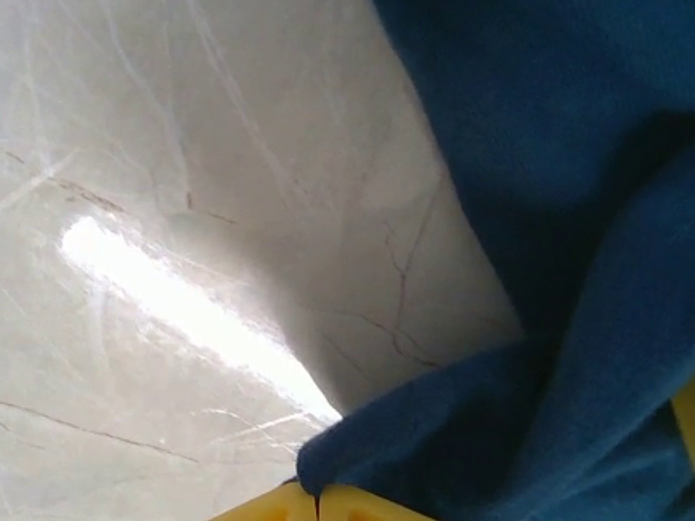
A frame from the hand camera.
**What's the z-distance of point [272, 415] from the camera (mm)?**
127 millimeters

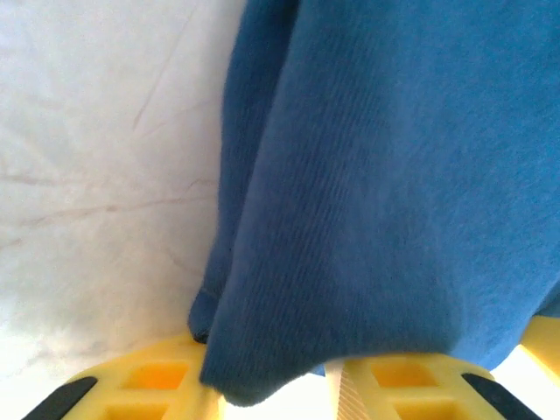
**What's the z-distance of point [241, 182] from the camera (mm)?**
69 millimeters

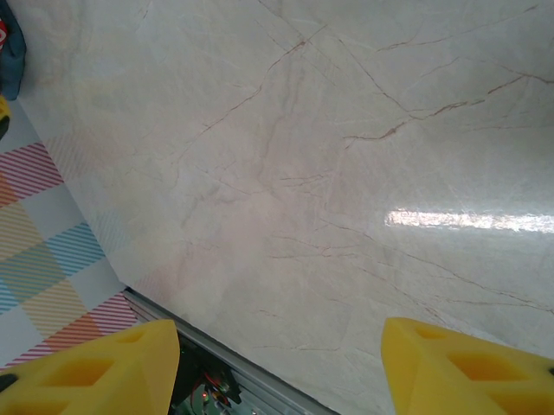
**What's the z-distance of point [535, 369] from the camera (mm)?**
62 millimeters

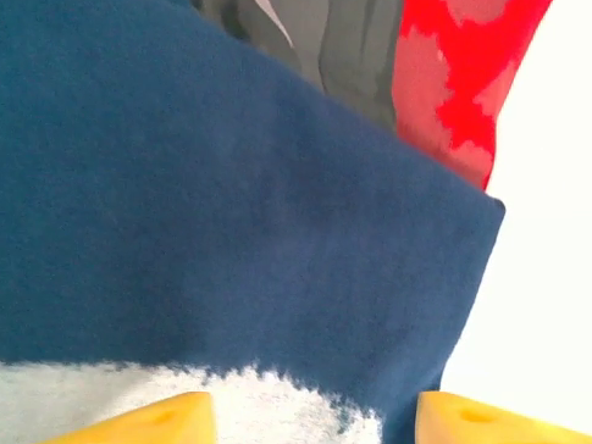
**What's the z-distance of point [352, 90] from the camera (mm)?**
129 millimeters

